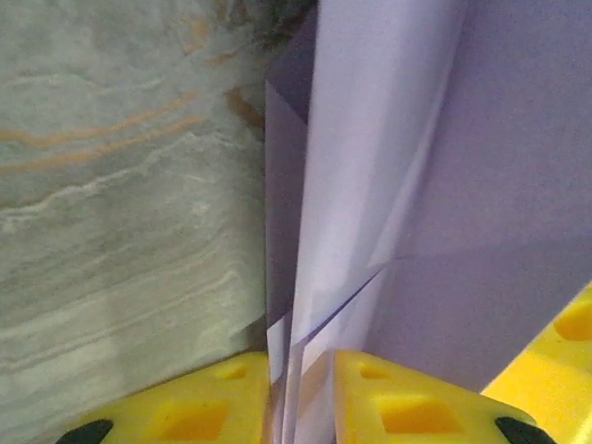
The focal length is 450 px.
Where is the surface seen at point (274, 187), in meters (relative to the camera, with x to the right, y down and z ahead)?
(-0.004, -0.006, 0.083)

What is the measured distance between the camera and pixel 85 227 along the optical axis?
0.203ft

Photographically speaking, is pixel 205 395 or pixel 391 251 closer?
pixel 205 395

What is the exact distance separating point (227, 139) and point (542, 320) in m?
0.07

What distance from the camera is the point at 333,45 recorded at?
0.229ft

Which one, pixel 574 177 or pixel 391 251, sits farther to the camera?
pixel 391 251

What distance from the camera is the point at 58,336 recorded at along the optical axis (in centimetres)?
6.4

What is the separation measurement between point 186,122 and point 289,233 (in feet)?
0.10

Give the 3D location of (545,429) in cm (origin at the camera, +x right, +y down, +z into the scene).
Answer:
(5.1, 4.3, 9.2)

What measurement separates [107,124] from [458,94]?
7.2 centimetres

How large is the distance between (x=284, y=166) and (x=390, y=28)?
3.1 centimetres

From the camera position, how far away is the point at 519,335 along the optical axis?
8.9cm

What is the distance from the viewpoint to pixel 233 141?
0.07 metres

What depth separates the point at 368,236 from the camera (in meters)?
0.10

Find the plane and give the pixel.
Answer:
(472, 161)

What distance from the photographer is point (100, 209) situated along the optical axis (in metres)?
0.06

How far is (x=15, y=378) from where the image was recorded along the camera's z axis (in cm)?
6.2
